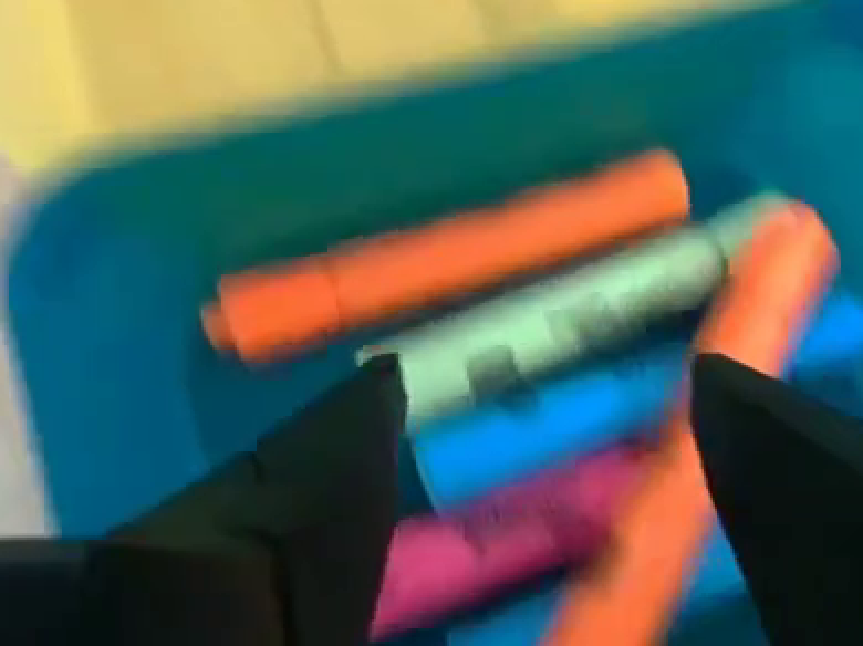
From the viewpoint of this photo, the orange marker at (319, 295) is 0.160 meters away.
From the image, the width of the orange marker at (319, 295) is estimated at 0.018 meters.
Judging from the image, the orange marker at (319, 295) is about 0.119 meters long.
